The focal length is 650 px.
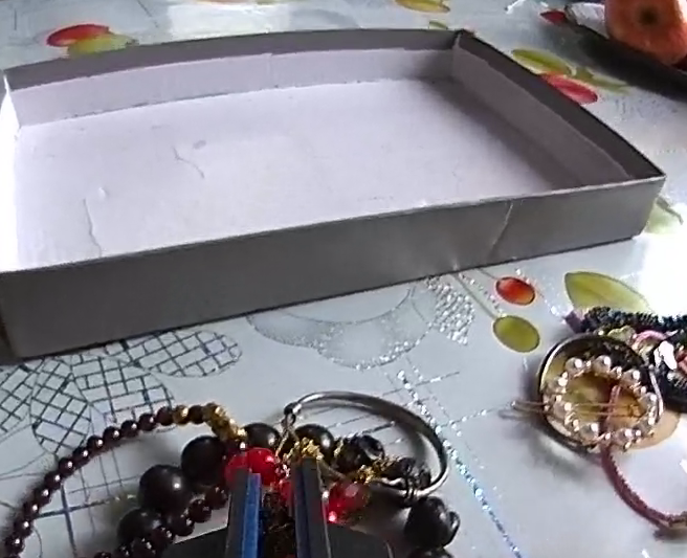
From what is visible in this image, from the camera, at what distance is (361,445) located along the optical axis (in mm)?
180

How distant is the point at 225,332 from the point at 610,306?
16.3 centimetres

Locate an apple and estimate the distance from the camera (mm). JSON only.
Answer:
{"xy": [651, 14], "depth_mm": 500}

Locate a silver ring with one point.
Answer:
(374,422)

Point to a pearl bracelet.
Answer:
(604, 401)

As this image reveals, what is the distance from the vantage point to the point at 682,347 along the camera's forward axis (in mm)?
240

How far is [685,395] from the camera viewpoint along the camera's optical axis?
22.1cm

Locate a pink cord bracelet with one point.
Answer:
(678, 495)

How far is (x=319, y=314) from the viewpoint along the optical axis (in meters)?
0.235

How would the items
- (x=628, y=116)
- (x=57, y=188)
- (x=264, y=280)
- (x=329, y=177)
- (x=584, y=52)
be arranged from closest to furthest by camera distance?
1. (x=264, y=280)
2. (x=57, y=188)
3. (x=329, y=177)
4. (x=628, y=116)
5. (x=584, y=52)

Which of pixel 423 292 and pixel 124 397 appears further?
pixel 423 292

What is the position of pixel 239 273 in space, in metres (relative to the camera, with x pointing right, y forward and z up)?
(-0.035, 0.213, 0.002)

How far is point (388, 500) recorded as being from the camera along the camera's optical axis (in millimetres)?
172

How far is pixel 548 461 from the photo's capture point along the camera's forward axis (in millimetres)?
196

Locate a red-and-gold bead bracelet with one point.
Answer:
(258, 460)

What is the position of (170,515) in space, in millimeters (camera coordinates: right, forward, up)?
(-44, 155, -61)

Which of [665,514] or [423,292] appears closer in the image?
[665,514]

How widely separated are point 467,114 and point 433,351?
0.691ft

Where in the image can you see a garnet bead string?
(60,516)

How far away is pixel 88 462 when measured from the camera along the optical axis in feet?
0.566

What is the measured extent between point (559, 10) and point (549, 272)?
54.3 centimetres

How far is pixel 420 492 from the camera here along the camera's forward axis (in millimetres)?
171

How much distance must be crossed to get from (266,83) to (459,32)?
0.454ft
